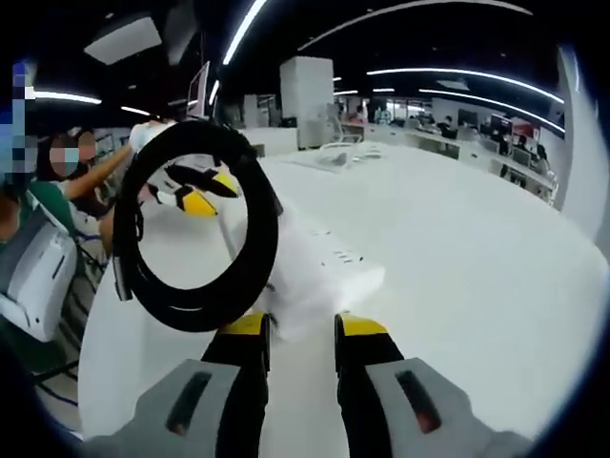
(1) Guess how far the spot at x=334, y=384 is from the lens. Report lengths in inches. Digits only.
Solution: 3.6
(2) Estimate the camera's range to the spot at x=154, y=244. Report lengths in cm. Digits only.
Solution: 23.1
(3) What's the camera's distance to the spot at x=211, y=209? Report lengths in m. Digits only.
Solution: 0.245
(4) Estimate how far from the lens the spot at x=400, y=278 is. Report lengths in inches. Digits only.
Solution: 6.4
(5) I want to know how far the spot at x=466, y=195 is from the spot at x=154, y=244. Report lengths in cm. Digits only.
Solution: 58.1
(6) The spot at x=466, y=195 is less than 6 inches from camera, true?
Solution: no
